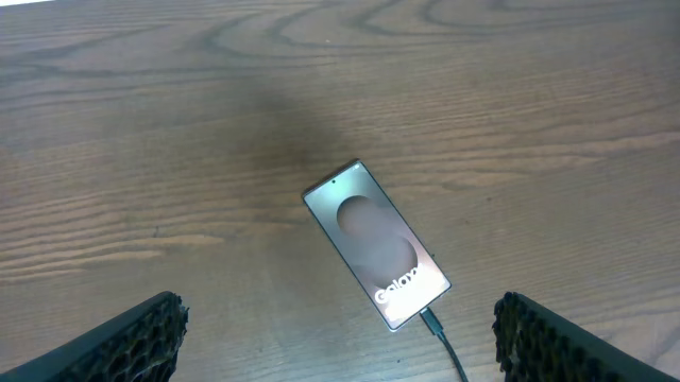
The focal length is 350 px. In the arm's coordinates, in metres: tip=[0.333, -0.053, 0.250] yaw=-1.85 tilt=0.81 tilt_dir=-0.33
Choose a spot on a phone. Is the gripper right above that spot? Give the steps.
Phone: pixel (400, 276)
Spot straight below the gripper: (324, 315)
Error right in the image: about 0.075 m
Error up in the image: about 0.037 m
Image right, in the arm's axes = (cos(yaw), sin(yaw)) = (cos(-1.85), sin(-1.85)) = (-0.276, -0.961)
Image up, in the arm's axes = (-sin(yaw), cos(yaw)) = (0.961, -0.276)
Move = error right * image right + error up * image up = 0.075 * (-0.276, -0.961) + 0.037 * (0.961, -0.276) = (0.015, -0.082) m
Target = tip + move = (0.333, -0.053) + (0.015, -0.082) = (0.348, -0.135) m
Length of the move = sqrt(0.015^2 + (-0.082)^2) = 0.083 m
Lined up (within 0.02 m)? 0.083 >= 0.02, so no
